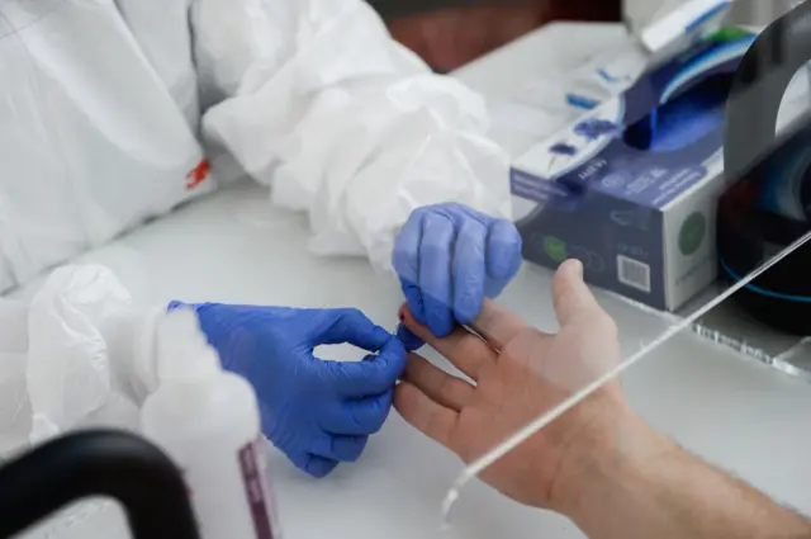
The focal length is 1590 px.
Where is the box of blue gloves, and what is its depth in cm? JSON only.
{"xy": [638, 181], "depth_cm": 123.7}
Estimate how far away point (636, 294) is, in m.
1.243
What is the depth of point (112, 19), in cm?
132.7
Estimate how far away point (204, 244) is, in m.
1.372
